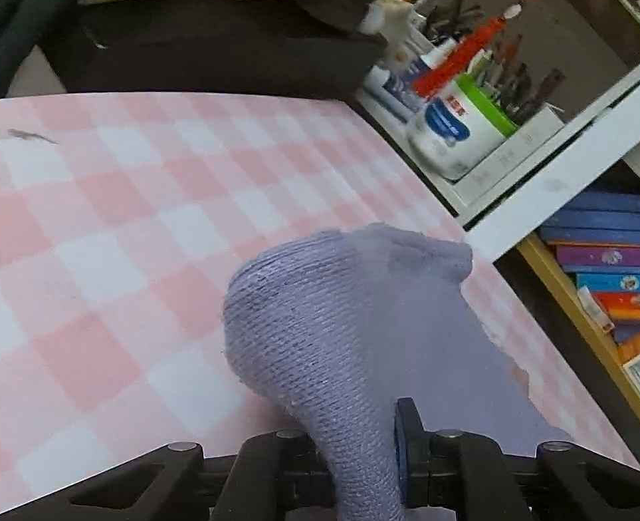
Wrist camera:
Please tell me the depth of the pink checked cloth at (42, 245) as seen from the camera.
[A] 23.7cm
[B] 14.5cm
B
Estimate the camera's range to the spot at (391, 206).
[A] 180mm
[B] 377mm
B
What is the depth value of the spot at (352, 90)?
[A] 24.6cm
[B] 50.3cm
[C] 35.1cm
B
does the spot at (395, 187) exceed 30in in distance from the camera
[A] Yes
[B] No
B
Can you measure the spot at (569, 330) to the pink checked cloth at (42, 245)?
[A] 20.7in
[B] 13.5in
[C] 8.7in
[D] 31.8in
A
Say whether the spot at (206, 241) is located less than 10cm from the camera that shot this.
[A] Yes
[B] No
B
